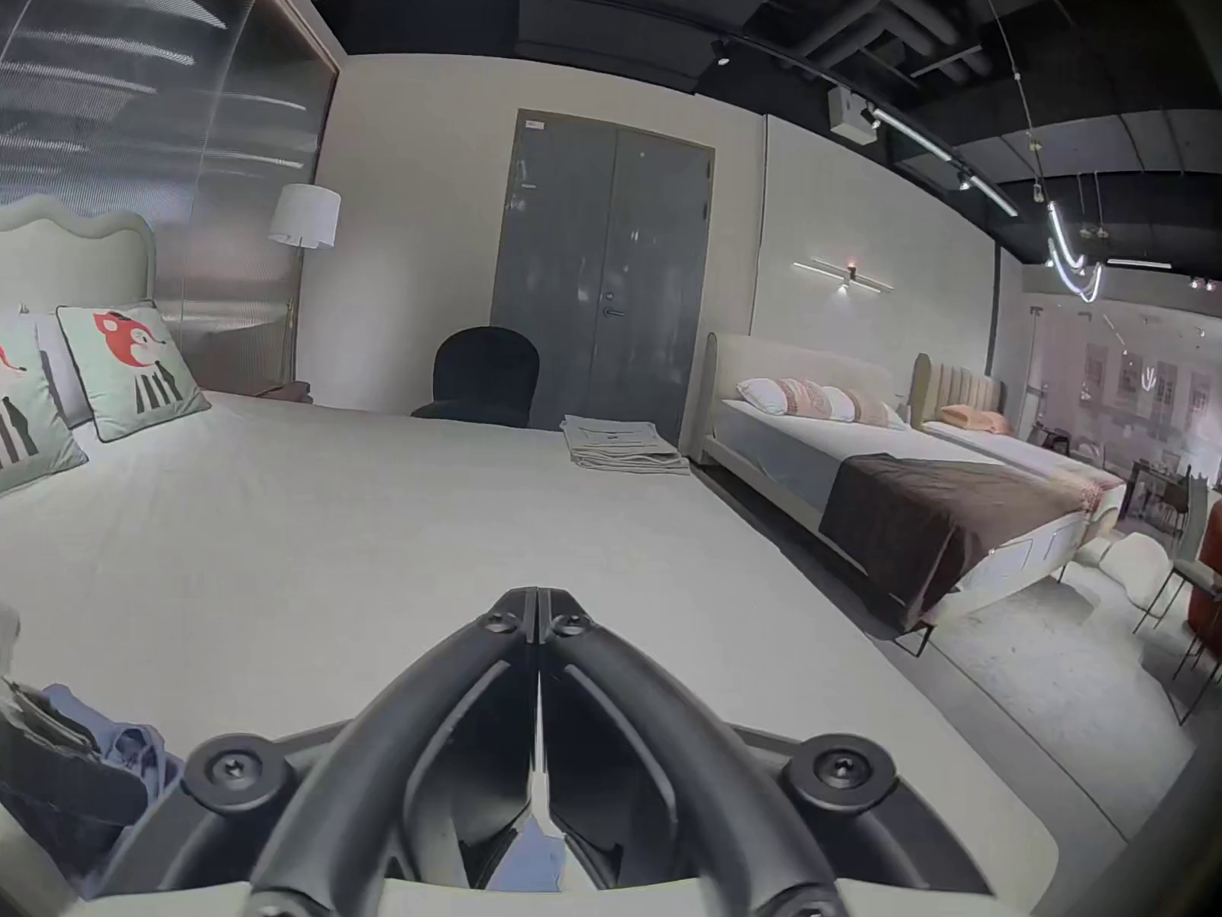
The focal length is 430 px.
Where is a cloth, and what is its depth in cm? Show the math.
Pixel: (607, 445)
Edge pixels: (567, 441), (675, 450)
Span in pixels = √((675 − 567)² + (450 − 441)²) = 108 px
True span ≈ 29.2 cm
Distance = focal length × true span / span in pixels = 430 × 29.2 / 108 = 116.3 cm
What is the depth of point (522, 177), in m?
2.62
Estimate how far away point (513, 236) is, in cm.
269.2
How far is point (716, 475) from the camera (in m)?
2.73
